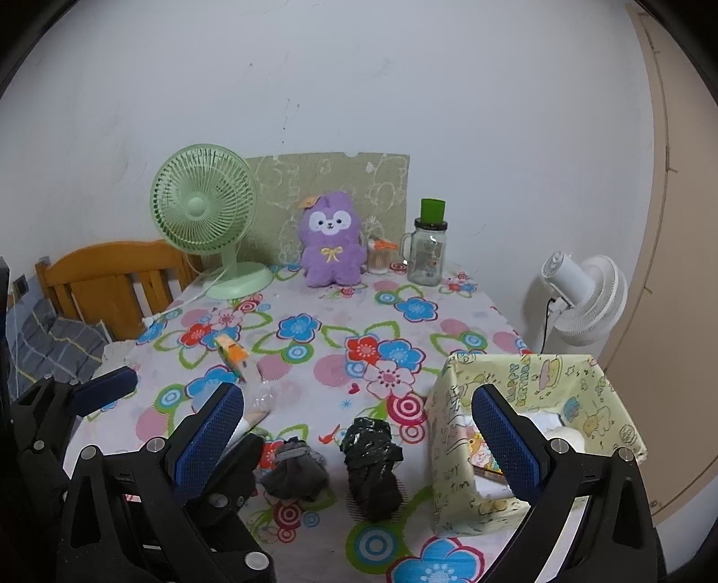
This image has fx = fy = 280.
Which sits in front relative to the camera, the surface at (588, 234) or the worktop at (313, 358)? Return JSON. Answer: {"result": "worktop at (313, 358)"}
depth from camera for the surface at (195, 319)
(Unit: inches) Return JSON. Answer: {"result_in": 18.7}
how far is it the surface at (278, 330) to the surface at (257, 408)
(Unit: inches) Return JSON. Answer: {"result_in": 7.2}
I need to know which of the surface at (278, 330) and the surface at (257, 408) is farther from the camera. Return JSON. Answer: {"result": "surface at (278, 330)"}
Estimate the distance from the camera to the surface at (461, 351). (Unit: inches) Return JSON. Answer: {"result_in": 16.0}
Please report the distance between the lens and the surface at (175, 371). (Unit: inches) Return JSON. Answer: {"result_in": 13.9}
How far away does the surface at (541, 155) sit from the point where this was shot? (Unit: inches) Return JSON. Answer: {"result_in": 22.2}
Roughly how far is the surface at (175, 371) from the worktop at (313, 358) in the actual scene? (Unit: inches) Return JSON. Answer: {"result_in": 8.8}
